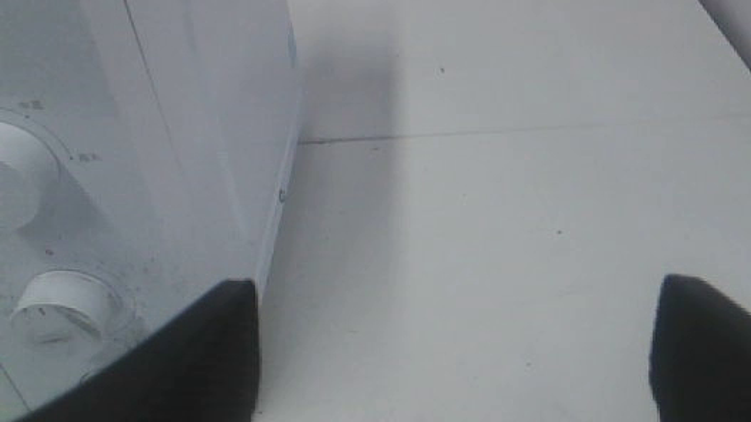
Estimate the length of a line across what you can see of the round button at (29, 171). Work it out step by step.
Real size ≈ 3.2 cm
Opposite edges: (29, 133), (29, 223)
Size in the image = 223 - 133 = 90 px
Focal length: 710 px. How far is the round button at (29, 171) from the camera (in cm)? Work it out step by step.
Depth = focal length · real size / size in the image = 710 · 3.2 / 90 = 25.2 cm
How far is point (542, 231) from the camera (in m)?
0.487
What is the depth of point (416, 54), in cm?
68.6
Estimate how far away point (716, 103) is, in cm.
60.6
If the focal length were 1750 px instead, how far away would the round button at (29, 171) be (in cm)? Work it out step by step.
Depth = focal length · real size / size in the image = 1750 · 3.2 / 90 = 62.2 cm
